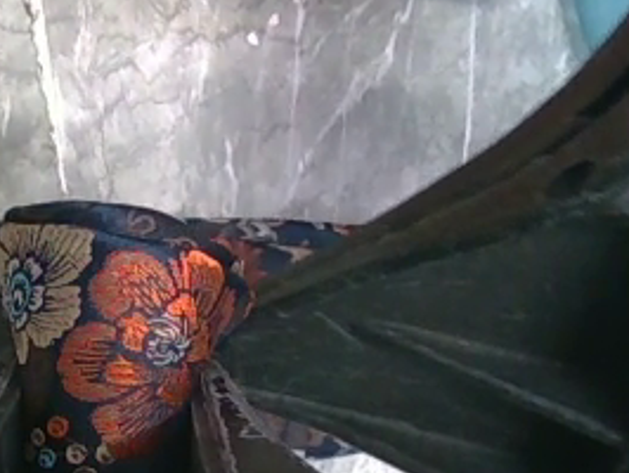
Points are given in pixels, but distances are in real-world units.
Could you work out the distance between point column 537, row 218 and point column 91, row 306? Around 7.2 cm
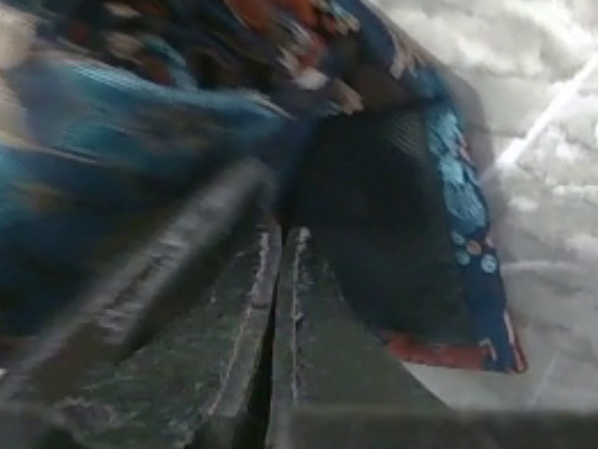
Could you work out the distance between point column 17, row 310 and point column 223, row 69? Around 5.7 cm
